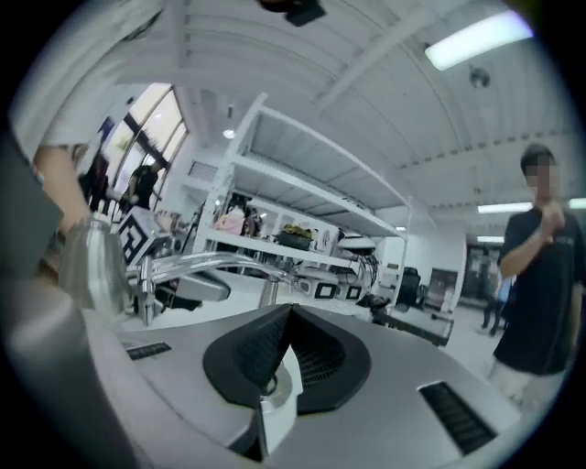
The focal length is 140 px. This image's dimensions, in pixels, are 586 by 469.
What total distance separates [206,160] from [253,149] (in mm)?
6379

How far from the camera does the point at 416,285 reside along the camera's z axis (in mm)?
2011

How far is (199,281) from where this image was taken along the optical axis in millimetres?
165

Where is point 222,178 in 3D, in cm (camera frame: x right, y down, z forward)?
(-36.1, -28.8, 63.0)

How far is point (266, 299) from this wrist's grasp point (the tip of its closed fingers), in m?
0.092

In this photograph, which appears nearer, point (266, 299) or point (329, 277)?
point (266, 299)

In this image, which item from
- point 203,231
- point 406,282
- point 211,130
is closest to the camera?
point 203,231

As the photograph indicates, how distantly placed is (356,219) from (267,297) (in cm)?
118.6

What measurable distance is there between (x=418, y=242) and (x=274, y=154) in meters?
5.011

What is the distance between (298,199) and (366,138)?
5.549 ft

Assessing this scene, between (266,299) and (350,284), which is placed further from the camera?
(350,284)

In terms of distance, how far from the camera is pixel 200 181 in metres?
5.555

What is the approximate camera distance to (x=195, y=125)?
421.5cm

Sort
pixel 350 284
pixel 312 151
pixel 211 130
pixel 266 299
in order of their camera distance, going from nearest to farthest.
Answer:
1. pixel 266 299
2. pixel 312 151
3. pixel 350 284
4. pixel 211 130

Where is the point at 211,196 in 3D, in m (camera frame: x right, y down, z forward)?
(-0.404, -0.188, 0.610)

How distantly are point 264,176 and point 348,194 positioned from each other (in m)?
1.211

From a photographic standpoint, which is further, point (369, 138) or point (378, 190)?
point (369, 138)

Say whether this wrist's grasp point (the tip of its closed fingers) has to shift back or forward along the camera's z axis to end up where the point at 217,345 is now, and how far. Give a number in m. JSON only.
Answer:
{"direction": "back", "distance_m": 0.058}

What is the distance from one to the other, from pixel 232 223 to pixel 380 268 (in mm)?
1287

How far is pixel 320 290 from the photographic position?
3.546 feet

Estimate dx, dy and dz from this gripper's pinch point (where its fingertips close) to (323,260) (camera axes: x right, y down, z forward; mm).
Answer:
(210, 119, 784)

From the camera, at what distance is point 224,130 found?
4542mm

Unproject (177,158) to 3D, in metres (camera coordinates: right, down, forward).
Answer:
(-4.990, -3.263, 4.467)

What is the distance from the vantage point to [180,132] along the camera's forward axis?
3.995 metres

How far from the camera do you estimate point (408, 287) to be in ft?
6.890

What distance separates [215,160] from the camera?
224.41 inches

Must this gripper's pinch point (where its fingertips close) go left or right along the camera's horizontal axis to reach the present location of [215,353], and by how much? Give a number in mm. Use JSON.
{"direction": "left", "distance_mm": 27}
